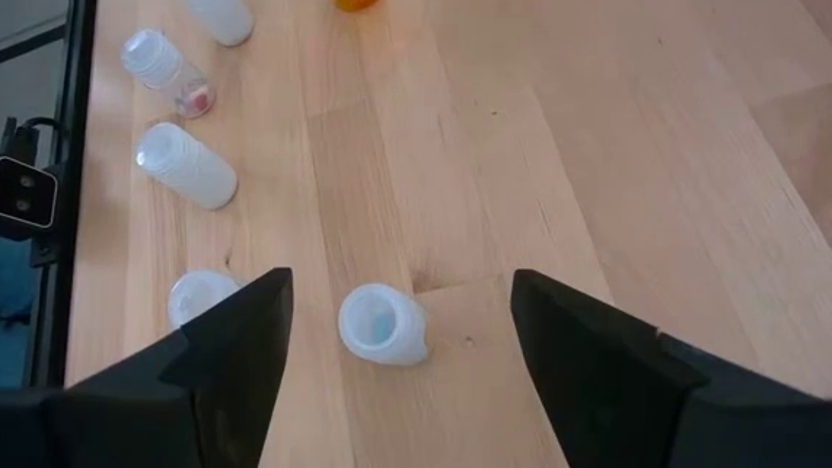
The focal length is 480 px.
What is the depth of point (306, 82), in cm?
32.8
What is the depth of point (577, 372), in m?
0.081
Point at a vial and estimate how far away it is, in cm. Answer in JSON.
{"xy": [156, 64], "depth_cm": 29.9}
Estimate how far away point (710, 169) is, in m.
0.235
